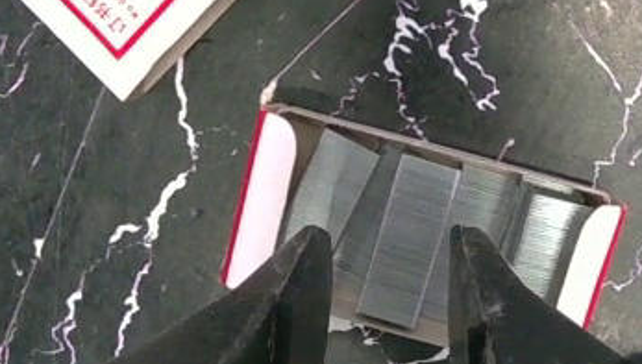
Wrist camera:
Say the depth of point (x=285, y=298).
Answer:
11.4 centimetres
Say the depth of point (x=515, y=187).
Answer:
16.0 centimetres
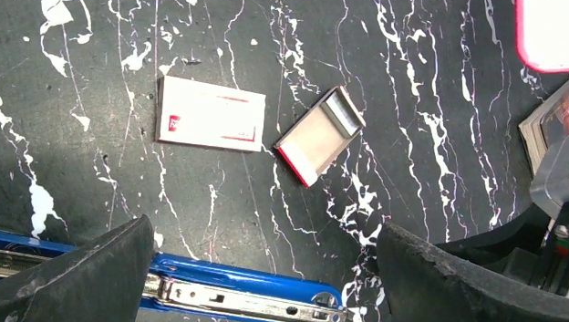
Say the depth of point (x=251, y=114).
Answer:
26.2 centimetres
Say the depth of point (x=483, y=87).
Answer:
40.4 centimetres
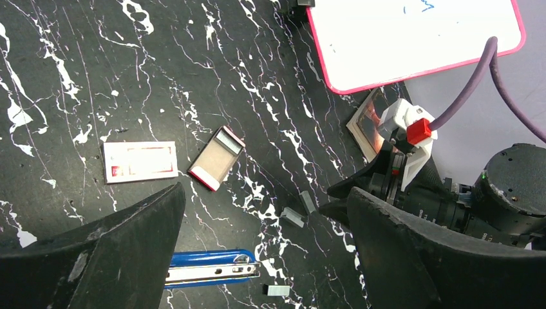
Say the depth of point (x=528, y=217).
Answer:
21.7 centimetres
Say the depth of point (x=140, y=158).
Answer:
27.8 centimetres
